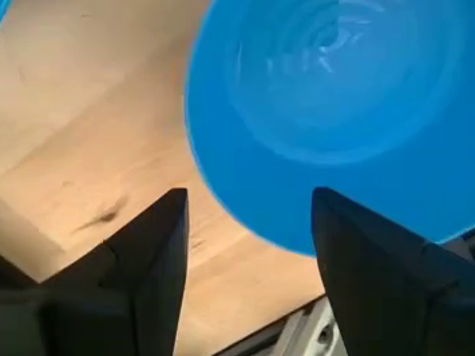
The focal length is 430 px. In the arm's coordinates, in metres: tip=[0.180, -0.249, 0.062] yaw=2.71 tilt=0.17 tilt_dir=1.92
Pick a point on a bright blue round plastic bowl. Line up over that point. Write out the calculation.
Bright blue round plastic bowl: pixel (399, 56)
Where the gripper would land: (225, 125)
Offset right in the picture ≈ 0.069 m
Offset up in the picture ≈ 0.018 m
Picture right, in the arm's axes = (cos(yaw), sin(yaw)) = (cos(2.71), sin(2.71)) = (-0.908, 0.418)
Picture up, in the arm's axes = (-sin(yaw), cos(yaw)) = (-0.418, -0.908)
Move = offset right × picture right + offset up × picture up = 0.069 × (-0.908, 0.418) + 0.018 × (-0.418, -0.908) = (-0.070, 0.012) m
New position = tip + move = (0.180, -0.249) + (-0.070, 0.012) = (0.110, -0.237) m
Length of the move = √((-0.070)² + 0.012²) = 0.071 m
Lined up already (within 0.02 m)? 0.071 ≥ 0.02, so no
